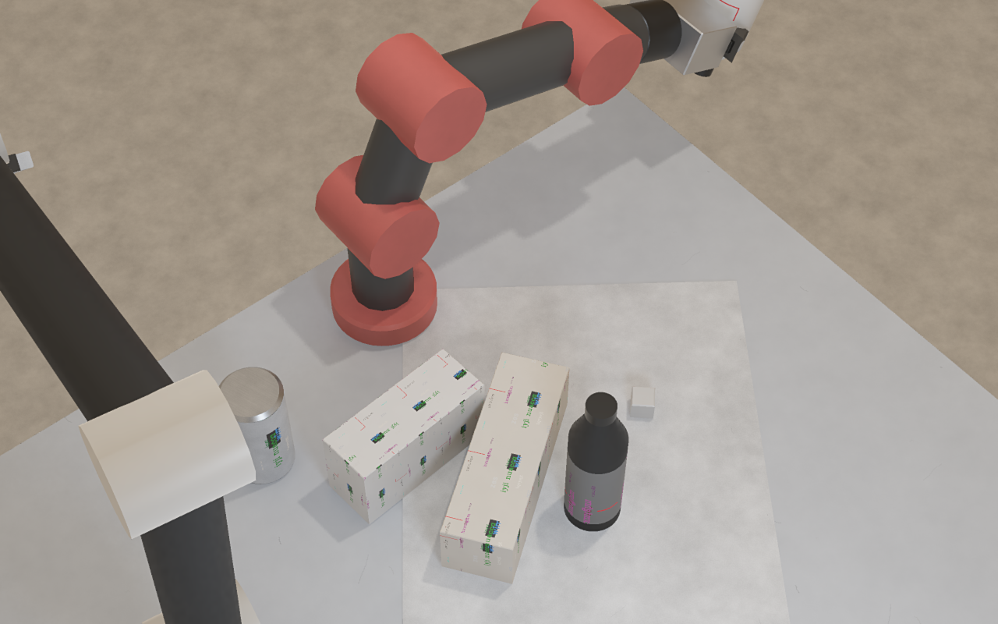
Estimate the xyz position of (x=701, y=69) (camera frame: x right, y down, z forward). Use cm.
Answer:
(22.5, -26.9, 182.5)

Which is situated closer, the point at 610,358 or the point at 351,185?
the point at 351,185

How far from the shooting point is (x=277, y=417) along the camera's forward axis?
1.604 metres

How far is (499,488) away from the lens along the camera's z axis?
5.235 feet

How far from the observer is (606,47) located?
1.672 metres

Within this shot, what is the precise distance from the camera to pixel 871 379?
1.760 metres

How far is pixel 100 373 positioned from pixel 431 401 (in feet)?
1.943

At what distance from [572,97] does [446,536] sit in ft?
6.102

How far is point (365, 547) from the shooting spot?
1.637 m

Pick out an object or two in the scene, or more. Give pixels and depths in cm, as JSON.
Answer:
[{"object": "bottle", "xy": [596, 465], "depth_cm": 154.6}]

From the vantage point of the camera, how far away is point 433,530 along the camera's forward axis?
164.7cm

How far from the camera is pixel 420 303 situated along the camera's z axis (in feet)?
5.825

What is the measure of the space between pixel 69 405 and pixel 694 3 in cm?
149.5

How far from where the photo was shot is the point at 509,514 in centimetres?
157.8

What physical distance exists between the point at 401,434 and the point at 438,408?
4.7 cm

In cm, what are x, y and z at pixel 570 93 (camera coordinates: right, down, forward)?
(14.4, -43.9, 330.8)

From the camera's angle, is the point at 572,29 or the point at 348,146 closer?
the point at 572,29

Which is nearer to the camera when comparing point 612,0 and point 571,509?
point 571,509
